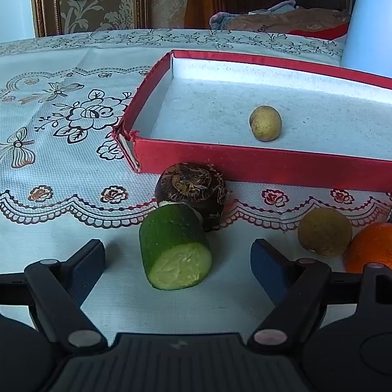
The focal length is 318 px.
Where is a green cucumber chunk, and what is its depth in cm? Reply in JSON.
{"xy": [175, 248], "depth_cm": 13.8}
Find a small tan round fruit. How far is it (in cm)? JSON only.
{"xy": [265, 123], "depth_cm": 24.3}
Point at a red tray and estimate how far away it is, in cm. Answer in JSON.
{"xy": [308, 171], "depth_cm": 20.1}
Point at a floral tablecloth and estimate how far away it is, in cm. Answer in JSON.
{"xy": [12, 125], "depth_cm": 28.4}
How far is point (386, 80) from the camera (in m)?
0.327
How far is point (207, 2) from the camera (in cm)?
110.2
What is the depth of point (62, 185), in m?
0.212
